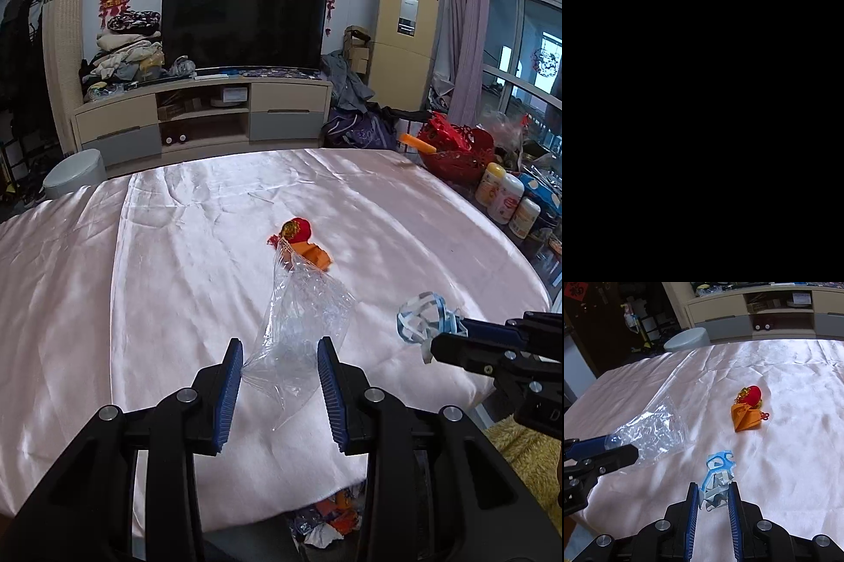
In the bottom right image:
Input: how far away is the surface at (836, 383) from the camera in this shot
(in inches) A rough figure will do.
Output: 11
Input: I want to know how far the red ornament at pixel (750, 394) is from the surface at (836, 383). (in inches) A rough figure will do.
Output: 6
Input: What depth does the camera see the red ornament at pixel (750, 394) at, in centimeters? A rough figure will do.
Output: 28
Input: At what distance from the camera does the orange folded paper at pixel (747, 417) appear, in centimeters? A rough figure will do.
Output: 26
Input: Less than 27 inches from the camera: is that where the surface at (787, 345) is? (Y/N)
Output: Y
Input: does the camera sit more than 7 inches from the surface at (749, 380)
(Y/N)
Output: Y
